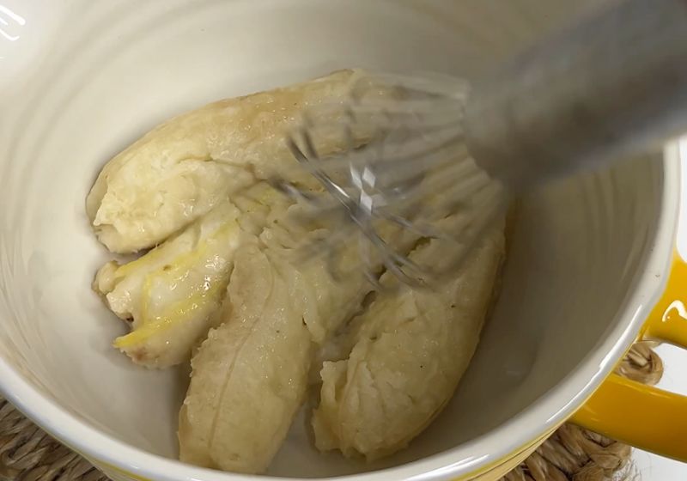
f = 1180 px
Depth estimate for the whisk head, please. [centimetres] 29.7 cm.
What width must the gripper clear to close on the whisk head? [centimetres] 5.1 cm.
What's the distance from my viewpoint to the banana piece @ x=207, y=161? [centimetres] 31.2 cm.
